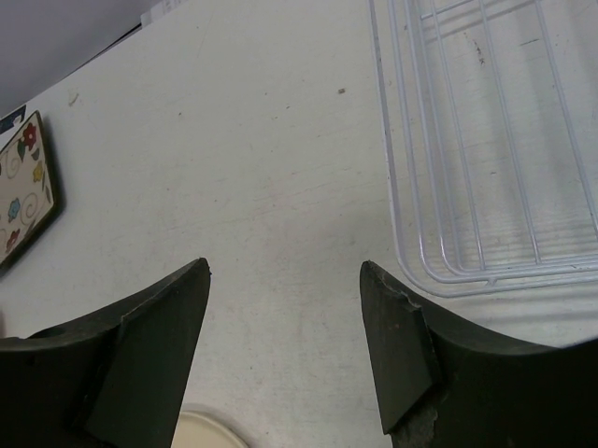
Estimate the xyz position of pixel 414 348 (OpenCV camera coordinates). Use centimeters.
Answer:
(2.6, 2.7, 8.3)

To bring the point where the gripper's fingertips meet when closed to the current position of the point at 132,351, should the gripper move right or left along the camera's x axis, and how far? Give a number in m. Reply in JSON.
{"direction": "left", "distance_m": 0.032}

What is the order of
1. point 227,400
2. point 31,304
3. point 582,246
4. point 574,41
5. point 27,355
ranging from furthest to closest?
point 31,304, point 227,400, point 574,41, point 582,246, point 27,355

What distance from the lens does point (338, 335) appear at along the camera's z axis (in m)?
0.28

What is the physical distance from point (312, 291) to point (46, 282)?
0.41m

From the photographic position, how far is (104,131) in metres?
0.51

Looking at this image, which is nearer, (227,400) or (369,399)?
(369,399)

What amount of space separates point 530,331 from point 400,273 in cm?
8.8

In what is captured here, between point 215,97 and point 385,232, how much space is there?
25.3 centimetres

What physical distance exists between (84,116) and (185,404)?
445mm

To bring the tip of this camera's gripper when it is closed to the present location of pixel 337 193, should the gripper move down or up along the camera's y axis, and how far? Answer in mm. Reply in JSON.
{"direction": "up", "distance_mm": 47}

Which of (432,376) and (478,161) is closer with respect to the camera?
(432,376)

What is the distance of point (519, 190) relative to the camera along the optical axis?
238 millimetres

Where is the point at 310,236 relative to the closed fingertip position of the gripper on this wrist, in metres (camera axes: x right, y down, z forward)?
(0.016, -0.010, 0.163)

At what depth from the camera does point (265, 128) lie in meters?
0.36

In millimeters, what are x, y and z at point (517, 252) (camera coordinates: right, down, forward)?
(141, 15, 235)

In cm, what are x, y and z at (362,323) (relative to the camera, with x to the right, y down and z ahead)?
(4.7, 7.1, 27.5)

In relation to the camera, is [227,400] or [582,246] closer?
[582,246]

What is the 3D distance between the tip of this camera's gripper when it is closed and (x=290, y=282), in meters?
0.17

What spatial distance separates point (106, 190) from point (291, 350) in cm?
33.8

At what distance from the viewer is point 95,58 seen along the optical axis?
0.60m

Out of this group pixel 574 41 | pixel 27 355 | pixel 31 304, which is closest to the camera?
pixel 27 355

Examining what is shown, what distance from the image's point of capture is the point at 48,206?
513 millimetres

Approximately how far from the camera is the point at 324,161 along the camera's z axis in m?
0.32

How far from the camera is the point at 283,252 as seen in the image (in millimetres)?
322

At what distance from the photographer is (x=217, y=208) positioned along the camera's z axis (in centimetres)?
37.1

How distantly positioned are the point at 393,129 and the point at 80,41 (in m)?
0.56
